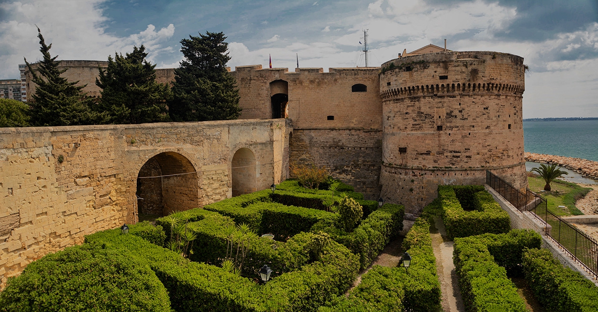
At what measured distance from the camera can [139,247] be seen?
1064 centimetres

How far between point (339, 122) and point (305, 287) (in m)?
15.6

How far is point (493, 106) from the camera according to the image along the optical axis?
683 inches

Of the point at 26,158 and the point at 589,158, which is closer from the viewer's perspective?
the point at 26,158

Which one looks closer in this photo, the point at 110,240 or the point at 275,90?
the point at 110,240

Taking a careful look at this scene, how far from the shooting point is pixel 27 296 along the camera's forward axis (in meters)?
7.44

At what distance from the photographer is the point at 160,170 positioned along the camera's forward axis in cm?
1753

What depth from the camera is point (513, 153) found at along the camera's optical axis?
18188 mm

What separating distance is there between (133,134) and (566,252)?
15.3 meters

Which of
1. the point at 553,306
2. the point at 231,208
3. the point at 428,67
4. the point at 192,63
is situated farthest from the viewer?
the point at 192,63

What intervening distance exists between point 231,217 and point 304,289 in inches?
254

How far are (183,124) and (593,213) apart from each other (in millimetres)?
22953

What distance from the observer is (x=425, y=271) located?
9547 mm

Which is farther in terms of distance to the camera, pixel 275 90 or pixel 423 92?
pixel 275 90

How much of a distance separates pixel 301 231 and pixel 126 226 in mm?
6157

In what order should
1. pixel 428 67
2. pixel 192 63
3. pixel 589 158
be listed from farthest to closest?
pixel 589 158 → pixel 192 63 → pixel 428 67

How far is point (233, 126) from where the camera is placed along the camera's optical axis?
17.3 metres

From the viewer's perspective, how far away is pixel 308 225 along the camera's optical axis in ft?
45.8

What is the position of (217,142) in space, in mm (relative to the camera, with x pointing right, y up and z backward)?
(-4022, 649, -16484)

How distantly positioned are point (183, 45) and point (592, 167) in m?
45.7

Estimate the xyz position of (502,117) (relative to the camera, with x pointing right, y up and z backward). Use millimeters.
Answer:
(10669, 2048, -17562)

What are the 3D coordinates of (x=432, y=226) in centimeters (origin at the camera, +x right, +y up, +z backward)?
(610, -322, -1524)

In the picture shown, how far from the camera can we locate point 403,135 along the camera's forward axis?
18.7 m
